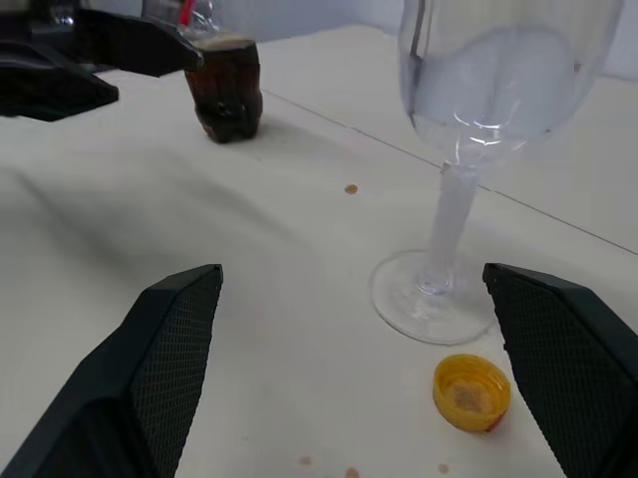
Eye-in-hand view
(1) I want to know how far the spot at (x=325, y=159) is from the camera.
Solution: 35.5 cm
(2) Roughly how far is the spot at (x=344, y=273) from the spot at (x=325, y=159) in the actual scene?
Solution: 14.6 cm
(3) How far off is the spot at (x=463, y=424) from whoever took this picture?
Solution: 16.5 cm
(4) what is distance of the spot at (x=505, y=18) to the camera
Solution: 12.7 cm
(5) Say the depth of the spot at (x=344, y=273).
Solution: 24.2 cm
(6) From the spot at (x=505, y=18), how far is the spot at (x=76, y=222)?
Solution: 28.7 cm
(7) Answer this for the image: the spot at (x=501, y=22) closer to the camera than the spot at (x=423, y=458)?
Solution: yes
